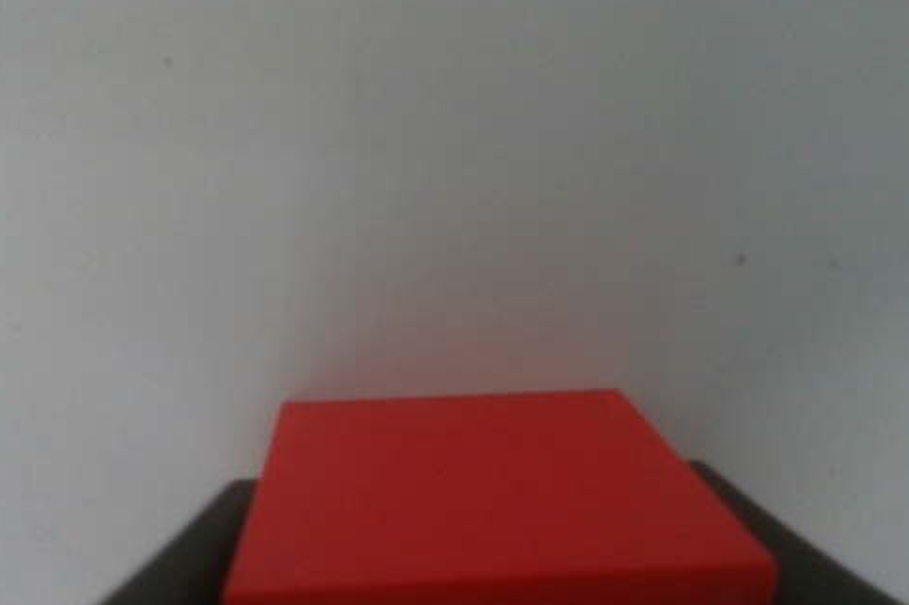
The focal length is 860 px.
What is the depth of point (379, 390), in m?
0.125
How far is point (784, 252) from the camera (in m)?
0.126
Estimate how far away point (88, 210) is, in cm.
11.6
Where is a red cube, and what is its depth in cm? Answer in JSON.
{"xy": [482, 527], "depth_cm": 9.5}
